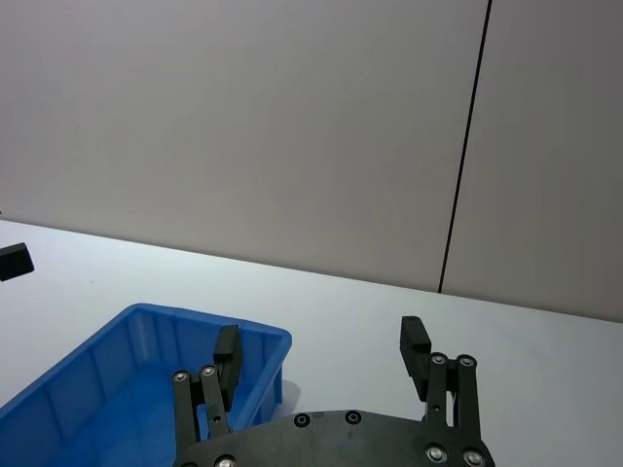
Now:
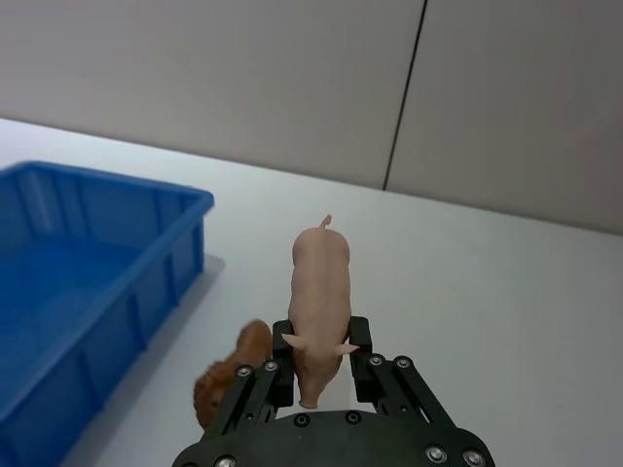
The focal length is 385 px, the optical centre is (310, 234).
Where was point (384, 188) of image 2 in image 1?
[440, 290]
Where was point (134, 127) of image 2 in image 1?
[206, 240]
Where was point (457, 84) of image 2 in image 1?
[504, 199]
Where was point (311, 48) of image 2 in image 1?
[365, 172]
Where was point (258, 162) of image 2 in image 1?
[318, 269]
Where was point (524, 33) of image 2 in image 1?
[566, 155]
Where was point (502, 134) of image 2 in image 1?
[555, 242]
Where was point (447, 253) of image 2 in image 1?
[511, 369]
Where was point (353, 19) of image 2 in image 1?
[403, 148]
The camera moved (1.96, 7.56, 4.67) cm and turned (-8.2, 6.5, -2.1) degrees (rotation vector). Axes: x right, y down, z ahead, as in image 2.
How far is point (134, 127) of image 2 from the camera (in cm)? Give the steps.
In image 1: (206, 240)
Lens distortion: small
With the camera's turn undone = (206, 240) rotated by (8.2, -6.5, 2.1) degrees = (157, 179)
Shift in y = 179 - 127 = 52 px
Pixels from centre = 179 - 234 = -55 px
Depth = (focal length × move down - pixels from centre × move ahead) / shift = (385 × 7.56 - (-55) × 4.67) / 52 = (2910.6 - (-256.85)) / 52 = 3167.45 / 52 = 60.9 cm
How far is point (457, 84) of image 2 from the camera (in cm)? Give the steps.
In image 1: (504, 199)
Lens distortion: small
With the camera's turn undone = (504, 199) rotated by (8.2, -6.5, 2.1) degrees = (458, 152)
Shift in y = 152 - 84 = 68 px
Pixels from centre = 152 - 234 = -82 px
Depth = (focal length × move down - pixels from centre × move ahead) / shift = (385 × 7.56 - (-82) × 4.67) / 68 = (2910.6 - (-382.94)) / 68 = 3293.54 / 68 = 48.4 cm
